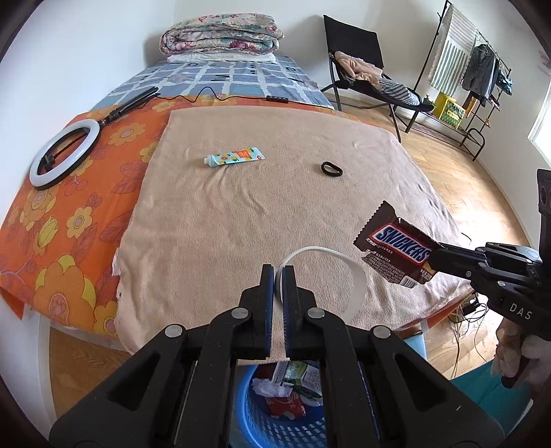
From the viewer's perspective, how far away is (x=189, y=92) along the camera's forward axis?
608 mm

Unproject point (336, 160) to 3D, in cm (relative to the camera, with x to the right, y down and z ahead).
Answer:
(12.2, -11.6, 41.0)

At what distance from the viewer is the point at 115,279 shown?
205mm

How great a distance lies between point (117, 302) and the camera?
0.19 meters

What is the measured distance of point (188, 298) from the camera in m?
0.21

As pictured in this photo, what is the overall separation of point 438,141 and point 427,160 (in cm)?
80.2

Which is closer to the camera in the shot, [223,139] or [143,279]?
[143,279]

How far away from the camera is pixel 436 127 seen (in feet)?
6.04

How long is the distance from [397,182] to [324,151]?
0.18 metres

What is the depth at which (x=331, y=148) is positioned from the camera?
17.20 inches

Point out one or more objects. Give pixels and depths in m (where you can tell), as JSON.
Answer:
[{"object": "basket", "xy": [286, 407]}, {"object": "hair tie", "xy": [331, 169]}, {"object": "rack", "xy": [485, 39]}, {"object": "bed", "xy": [62, 214]}, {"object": "tube", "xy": [235, 156], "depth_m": 0.350}, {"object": "folded quilt", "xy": [220, 36]}]

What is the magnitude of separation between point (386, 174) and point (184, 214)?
41.4 centimetres

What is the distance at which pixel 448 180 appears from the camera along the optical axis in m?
1.18

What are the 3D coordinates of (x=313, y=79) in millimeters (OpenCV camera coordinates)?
(323, -1200, 1541)

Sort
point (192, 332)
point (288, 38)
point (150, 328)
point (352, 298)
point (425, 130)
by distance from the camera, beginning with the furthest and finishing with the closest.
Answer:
point (425, 130), point (288, 38), point (352, 298), point (150, 328), point (192, 332)

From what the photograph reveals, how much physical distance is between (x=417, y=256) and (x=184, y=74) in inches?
40.44

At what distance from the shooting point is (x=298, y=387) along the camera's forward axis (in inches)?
12.81

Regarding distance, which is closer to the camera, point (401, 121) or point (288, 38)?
point (288, 38)
